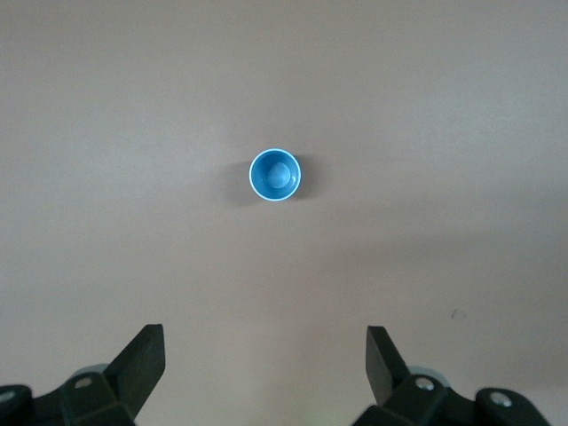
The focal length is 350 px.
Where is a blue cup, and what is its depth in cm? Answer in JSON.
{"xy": [275, 173], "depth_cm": 61.3}
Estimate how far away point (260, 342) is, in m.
0.657
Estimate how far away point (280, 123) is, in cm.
61.2
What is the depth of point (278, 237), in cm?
63.5
